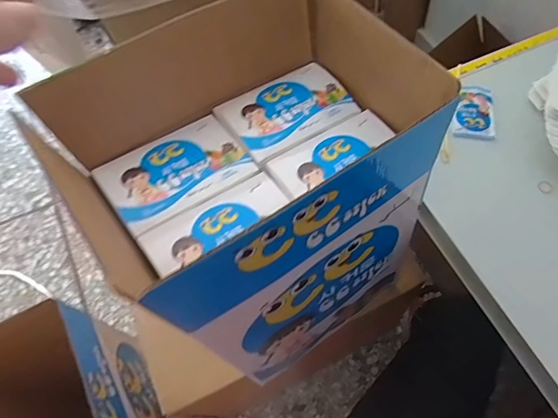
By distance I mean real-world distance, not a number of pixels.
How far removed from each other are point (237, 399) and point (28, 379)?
1.424 ft

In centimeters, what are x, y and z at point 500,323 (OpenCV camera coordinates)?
(28.3, 14.8, 47.1)

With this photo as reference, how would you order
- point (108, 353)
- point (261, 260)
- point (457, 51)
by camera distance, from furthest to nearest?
point (457, 51), point (108, 353), point (261, 260)

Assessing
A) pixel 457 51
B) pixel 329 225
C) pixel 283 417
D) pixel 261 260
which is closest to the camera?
pixel 261 260

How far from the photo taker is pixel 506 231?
0.557 meters

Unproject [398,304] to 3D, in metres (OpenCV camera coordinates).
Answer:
(0.338, 0.271, 1.084)

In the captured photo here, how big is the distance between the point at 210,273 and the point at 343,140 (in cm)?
20.8

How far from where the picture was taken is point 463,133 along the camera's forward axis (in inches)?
23.35

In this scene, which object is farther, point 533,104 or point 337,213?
point 533,104

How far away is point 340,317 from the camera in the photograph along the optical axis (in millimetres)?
650

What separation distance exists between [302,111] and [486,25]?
901 mm

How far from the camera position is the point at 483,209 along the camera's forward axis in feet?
1.866

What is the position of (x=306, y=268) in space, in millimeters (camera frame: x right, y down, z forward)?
(31, 64, 423)

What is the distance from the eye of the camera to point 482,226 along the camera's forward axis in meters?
0.577

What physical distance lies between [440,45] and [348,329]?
958 mm

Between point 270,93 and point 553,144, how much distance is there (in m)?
0.390

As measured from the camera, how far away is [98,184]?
1.502ft

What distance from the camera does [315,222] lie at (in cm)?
34.2

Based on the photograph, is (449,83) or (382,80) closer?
(449,83)

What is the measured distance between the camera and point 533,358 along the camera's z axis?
433 mm

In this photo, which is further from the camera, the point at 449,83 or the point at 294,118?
the point at 294,118

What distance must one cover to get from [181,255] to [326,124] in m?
0.215

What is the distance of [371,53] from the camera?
418mm
